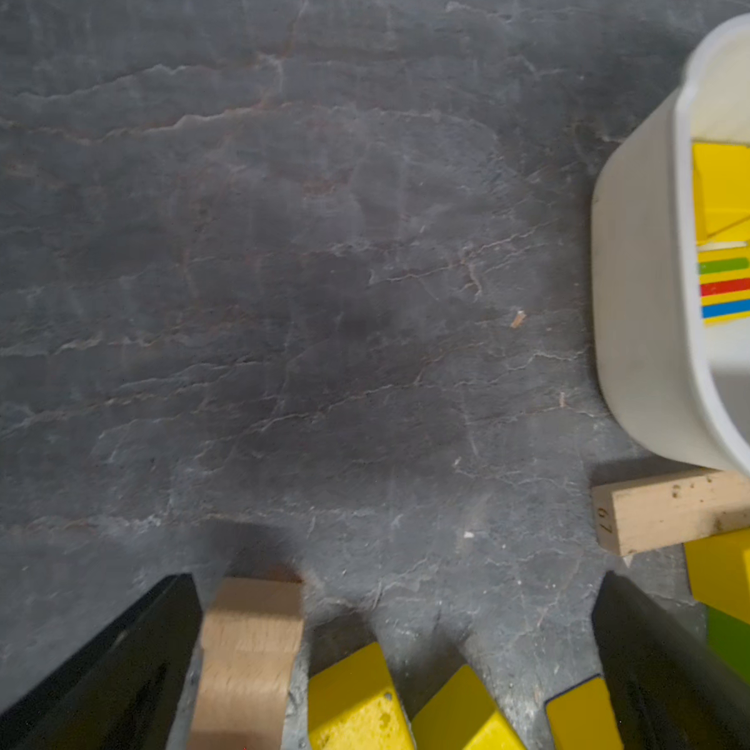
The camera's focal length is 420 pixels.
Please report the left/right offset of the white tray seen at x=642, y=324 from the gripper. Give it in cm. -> 9.3 centimetres right
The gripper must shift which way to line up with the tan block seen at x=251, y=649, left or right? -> left
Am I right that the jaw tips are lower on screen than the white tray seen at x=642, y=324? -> yes
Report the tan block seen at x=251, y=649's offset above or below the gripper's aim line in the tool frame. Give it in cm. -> 4.0 centimetres down
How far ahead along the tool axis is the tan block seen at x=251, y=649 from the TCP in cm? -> approximately 1.4 centimetres
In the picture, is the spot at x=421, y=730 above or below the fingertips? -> below
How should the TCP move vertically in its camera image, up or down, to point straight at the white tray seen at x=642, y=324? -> up
